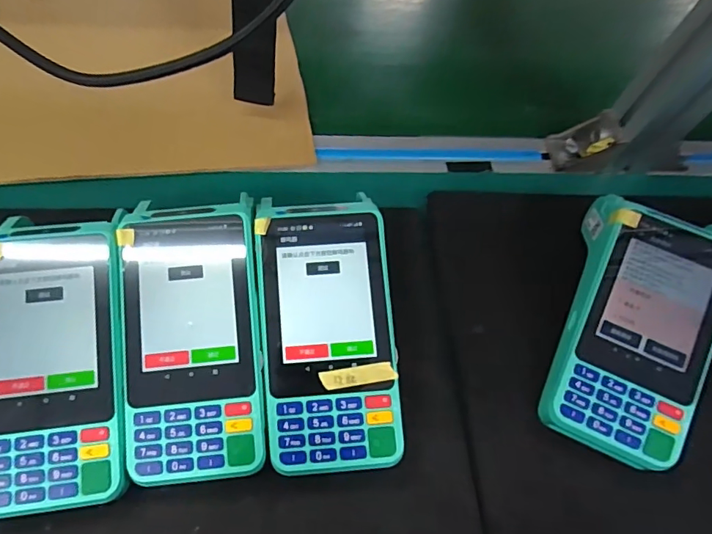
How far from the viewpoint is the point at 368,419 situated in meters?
0.264

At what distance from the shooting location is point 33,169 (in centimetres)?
35.8

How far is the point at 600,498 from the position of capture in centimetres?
30.3

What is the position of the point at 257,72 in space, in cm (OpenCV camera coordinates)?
(-7.4, -14.6, 35.9)

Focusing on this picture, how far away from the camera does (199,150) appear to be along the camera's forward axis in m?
0.387

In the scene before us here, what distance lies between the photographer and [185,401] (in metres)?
0.254

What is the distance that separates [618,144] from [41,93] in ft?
1.573

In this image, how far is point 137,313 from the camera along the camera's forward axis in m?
0.259

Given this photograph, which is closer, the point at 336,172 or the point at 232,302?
the point at 232,302

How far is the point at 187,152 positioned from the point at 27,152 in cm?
12.7

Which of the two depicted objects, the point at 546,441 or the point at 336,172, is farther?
the point at 336,172

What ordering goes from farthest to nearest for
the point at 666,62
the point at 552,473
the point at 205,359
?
the point at 666,62 → the point at 552,473 → the point at 205,359

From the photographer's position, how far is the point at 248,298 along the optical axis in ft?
0.876

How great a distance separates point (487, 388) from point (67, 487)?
0.244m

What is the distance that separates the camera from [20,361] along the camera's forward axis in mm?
243

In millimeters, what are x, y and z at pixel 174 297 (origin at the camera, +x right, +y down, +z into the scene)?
(-102, 17, 264)

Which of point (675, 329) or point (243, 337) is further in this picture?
point (675, 329)

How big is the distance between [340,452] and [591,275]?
193 mm

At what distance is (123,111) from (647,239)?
0.400 meters

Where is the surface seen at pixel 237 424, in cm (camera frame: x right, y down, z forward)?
(-6.3, 8.4, 25.3)

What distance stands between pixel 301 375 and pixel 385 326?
0.055m

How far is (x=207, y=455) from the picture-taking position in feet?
0.818

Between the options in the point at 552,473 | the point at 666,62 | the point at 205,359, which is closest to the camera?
the point at 205,359
